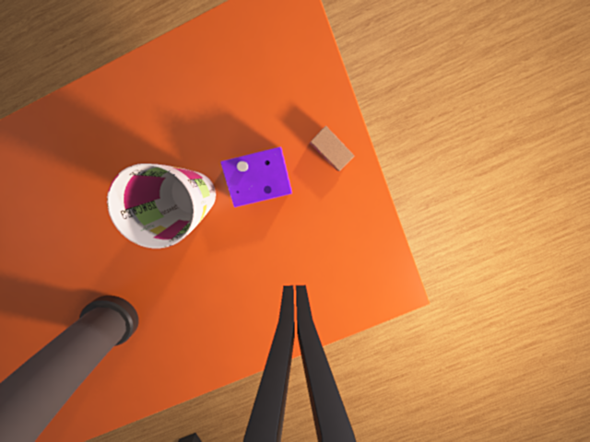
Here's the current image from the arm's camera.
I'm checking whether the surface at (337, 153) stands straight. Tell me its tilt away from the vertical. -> Around 90 deg.
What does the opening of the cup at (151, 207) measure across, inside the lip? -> Around 9.1cm.
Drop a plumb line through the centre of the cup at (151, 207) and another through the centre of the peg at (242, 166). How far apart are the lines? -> Around 9.8cm.
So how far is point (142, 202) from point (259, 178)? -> Around 15.6cm.
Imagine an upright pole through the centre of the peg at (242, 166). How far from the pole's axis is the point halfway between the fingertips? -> Around 9.3cm.
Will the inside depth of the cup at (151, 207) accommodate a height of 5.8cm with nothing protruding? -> Yep.
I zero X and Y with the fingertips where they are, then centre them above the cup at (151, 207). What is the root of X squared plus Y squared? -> Around 15.6cm.
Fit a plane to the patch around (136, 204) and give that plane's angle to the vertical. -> Around 5 deg.
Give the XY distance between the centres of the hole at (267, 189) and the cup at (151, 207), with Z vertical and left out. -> Around 12.1cm.
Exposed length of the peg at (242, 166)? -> Around 1.0cm.
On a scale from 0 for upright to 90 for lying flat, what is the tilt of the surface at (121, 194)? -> Around 4 deg.
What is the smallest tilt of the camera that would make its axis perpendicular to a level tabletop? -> Around 13 deg.
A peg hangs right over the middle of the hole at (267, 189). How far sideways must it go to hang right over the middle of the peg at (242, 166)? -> Around 4.6cm.
